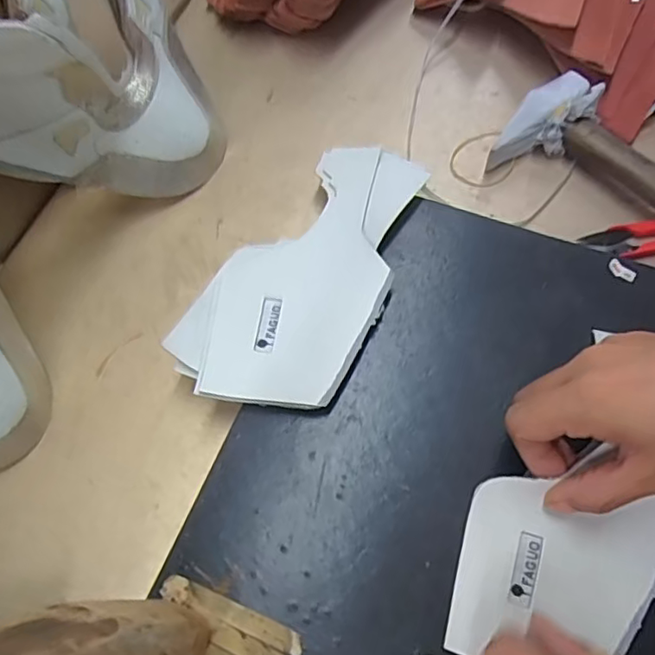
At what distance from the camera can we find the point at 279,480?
12.18 inches

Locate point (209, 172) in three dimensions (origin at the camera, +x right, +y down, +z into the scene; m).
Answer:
(-0.084, -0.111, 0.412)

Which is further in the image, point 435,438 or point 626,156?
point 626,156

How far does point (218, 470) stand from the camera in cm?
31.6

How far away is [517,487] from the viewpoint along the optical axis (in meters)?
0.29

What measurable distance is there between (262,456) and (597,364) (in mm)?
176

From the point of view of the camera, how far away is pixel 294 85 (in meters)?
0.45

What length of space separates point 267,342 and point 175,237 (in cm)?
12.3

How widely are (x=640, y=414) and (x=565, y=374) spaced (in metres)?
0.04

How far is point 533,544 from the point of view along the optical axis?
0.29m

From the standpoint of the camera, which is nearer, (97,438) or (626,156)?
(97,438)

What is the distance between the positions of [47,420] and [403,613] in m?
0.23

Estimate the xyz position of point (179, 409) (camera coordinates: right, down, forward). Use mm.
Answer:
(-91, 50, 355)

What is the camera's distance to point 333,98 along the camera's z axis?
0.45 m

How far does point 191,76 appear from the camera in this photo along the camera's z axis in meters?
0.41

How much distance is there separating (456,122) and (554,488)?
0.28m

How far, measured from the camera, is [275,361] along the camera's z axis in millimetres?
326

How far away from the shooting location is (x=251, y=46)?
473 millimetres

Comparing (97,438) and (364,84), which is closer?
(97,438)

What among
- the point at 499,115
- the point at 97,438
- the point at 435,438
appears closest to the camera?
the point at 435,438

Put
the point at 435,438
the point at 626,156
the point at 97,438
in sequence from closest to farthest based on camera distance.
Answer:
the point at 435,438
the point at 97,438
the point at 626,156

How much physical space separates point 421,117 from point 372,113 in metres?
0.04

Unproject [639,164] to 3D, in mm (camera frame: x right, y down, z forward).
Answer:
(206, -107, 380)
